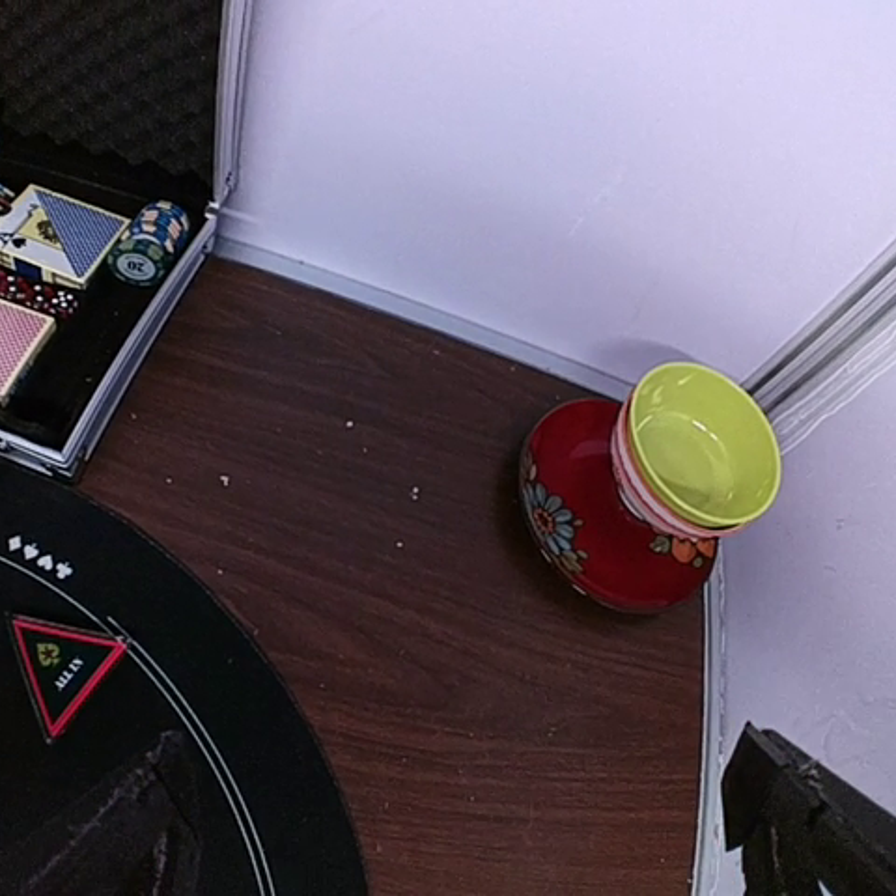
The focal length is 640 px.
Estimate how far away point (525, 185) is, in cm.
38.3
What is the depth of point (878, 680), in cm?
30.3
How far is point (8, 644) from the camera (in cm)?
25.0
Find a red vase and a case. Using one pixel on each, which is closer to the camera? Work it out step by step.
Red vase: at (637, 568), depth ≈ 39.6 cm
Case: at (109, 98), depth ≈ 32.5 cm
Depths: 32.5 < 39.6
Closer to the camera: case
